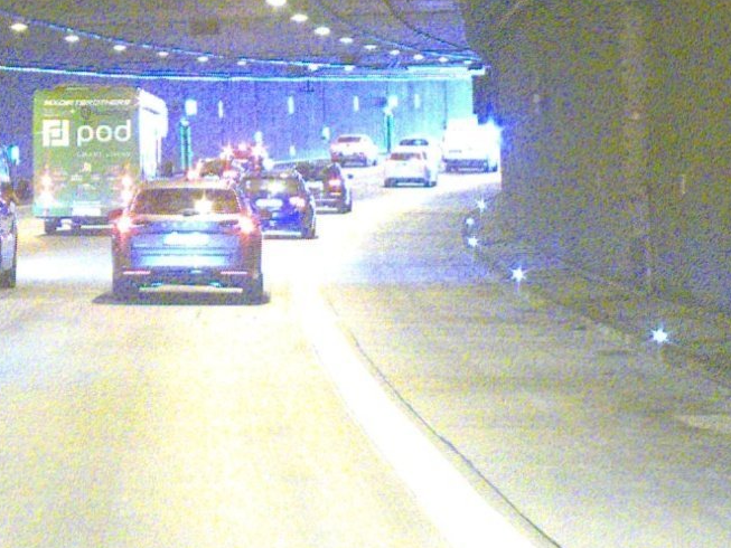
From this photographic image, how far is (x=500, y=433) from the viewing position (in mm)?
23871

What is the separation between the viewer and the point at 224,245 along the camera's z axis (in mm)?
44243

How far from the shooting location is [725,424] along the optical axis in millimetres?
24910

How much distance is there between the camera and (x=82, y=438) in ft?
74.7

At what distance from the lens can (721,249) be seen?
38878mm

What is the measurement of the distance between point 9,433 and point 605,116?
3210 centimetres

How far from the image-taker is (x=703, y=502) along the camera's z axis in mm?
18899

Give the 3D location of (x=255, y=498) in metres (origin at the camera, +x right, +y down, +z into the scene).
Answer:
(-0.54, 1.09, 18.78)

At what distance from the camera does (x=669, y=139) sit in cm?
4250

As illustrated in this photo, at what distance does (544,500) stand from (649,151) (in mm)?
27724

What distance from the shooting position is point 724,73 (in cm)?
3820

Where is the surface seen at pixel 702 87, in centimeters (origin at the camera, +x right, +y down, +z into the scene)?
(352, -194, 4041)

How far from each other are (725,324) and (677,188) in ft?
20.7

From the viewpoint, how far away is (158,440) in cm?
2271

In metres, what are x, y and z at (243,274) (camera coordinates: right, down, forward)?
(-1.41, 0.01, 44.42)
